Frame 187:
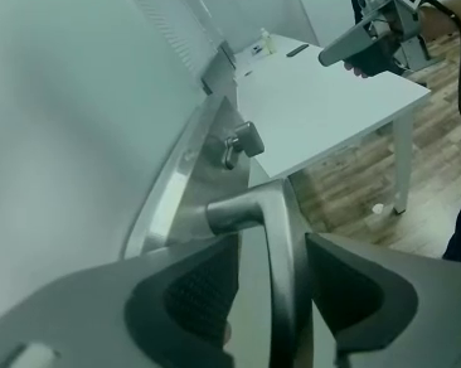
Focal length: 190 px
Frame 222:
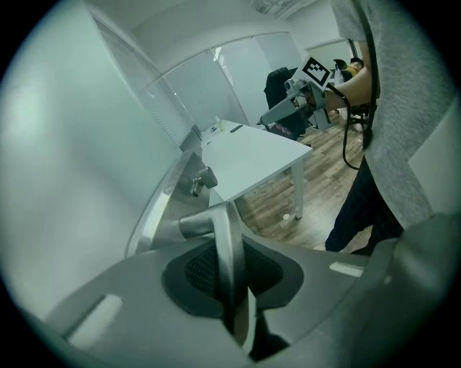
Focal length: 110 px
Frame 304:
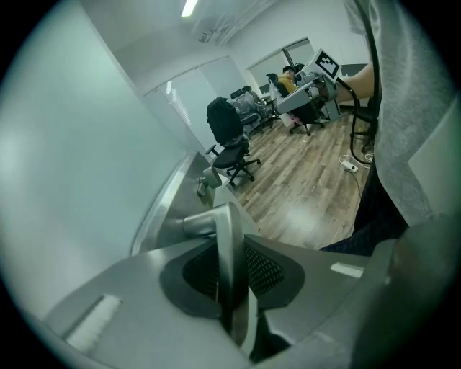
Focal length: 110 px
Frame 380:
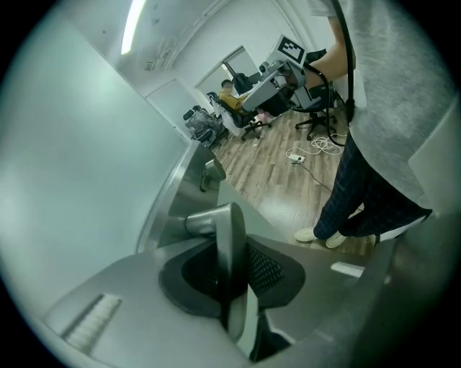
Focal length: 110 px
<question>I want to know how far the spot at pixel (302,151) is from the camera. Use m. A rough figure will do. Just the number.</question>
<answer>1.15</answer>
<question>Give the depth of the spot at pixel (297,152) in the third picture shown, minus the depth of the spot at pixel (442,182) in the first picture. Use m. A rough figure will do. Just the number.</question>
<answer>0.77</answer>
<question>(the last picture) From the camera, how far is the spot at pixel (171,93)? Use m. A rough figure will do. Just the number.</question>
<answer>2.37</answer>
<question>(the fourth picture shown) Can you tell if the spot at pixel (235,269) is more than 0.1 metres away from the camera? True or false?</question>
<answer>false</answer>
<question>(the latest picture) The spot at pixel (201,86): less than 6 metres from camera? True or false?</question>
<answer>true</answer>
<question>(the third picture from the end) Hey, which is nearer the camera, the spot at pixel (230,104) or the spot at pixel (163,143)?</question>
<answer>spot at pixel (163,143)</answer>
